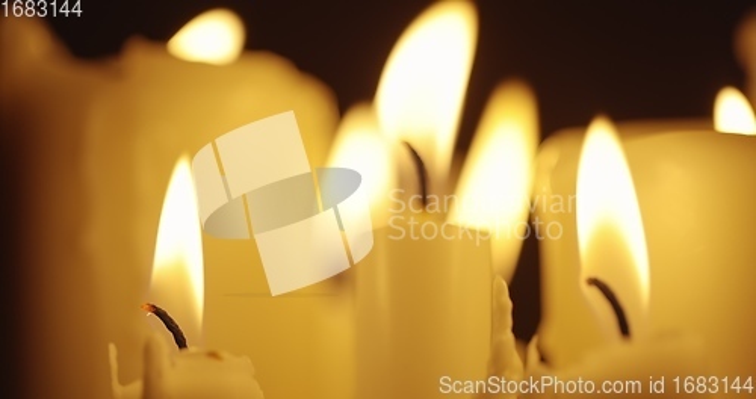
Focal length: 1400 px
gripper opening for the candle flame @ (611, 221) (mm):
9
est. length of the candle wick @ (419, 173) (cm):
1.0
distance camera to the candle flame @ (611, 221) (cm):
21.0
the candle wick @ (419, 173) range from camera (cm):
22.0
